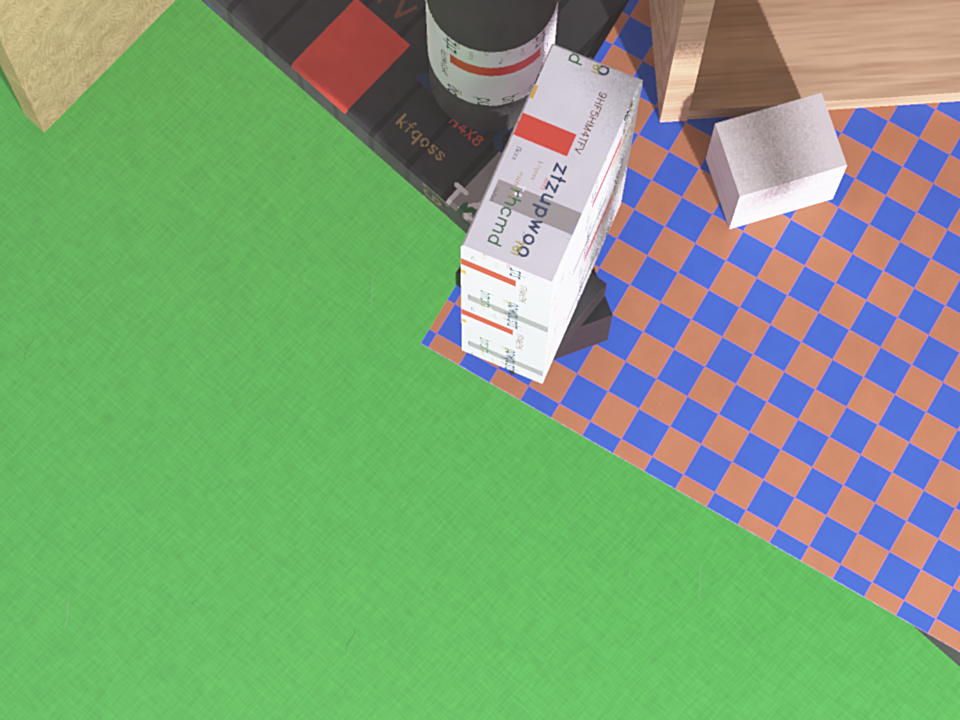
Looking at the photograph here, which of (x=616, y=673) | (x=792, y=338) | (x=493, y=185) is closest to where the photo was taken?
(x=493, y=185)

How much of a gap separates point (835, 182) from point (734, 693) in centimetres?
77.6

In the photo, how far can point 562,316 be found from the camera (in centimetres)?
122.3

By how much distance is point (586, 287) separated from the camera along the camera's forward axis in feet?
4.208

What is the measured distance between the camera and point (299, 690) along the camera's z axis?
6.701 ft

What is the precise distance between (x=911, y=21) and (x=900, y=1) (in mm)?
11

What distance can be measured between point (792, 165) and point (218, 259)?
34.31 inches

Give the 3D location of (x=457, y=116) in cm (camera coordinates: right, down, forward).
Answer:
(-1.1, -11.8, 136.9)

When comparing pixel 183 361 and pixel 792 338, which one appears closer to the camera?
pixel 792 338

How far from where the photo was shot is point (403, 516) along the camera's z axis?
2.072m

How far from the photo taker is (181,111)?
7.030 feet

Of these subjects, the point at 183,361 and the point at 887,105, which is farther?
the point at 183,361

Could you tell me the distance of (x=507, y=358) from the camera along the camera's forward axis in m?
1.253

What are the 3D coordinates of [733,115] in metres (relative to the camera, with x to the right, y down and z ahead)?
(0.123, -0.119, 1.376)

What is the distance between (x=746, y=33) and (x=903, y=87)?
3.16 inches

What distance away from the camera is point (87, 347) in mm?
2100

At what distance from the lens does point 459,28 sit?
1.246 meters
